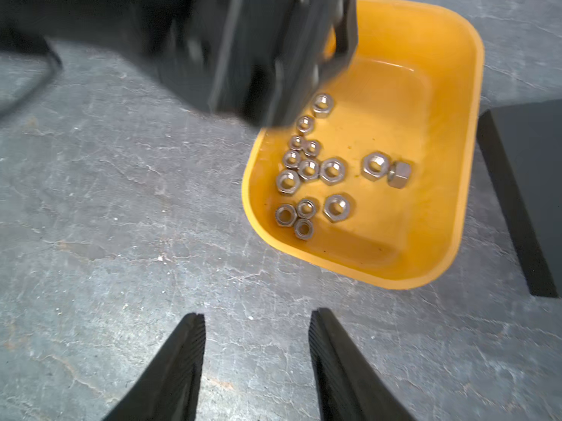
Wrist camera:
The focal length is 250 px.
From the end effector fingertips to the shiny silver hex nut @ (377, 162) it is 222 mm.
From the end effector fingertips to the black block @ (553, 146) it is 309 mm.
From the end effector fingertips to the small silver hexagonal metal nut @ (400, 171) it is 209 mm.
